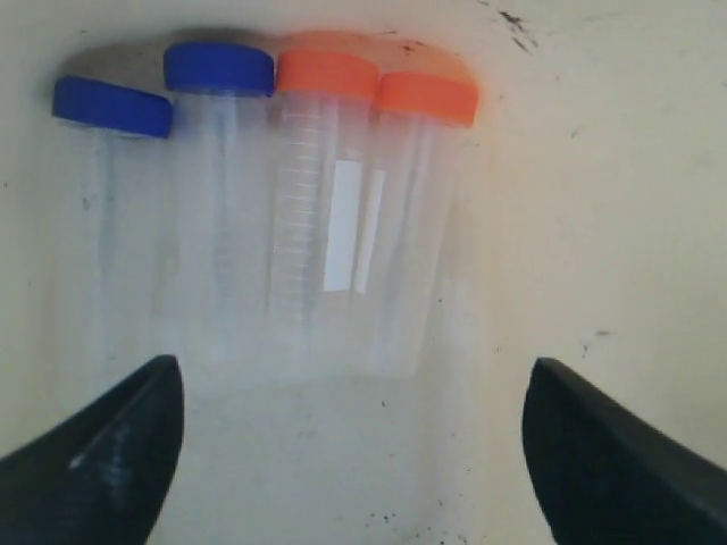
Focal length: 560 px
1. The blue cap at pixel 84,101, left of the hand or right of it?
Left.
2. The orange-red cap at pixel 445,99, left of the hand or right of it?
Right.
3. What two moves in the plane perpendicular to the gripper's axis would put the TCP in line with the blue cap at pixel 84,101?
Left by 3.2 in, up by 2.2 in.
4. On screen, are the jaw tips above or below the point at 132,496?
Above.
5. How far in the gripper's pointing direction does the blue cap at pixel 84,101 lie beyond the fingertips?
Roughly 2.8 in.
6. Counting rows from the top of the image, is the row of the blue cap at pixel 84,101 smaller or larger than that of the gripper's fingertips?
Smaller.
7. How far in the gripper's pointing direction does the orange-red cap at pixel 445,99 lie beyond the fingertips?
Roughly 3.7 in.
